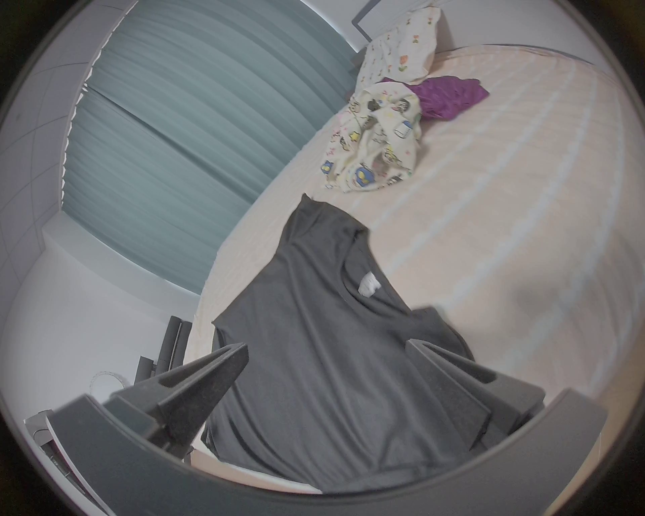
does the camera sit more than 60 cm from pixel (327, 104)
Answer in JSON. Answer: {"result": true}
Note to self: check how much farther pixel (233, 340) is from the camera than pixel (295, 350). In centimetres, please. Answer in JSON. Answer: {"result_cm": 15.1}
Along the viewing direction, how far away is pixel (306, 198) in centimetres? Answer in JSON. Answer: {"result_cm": 42.4}
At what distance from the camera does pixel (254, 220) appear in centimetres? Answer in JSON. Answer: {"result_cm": 90.4}
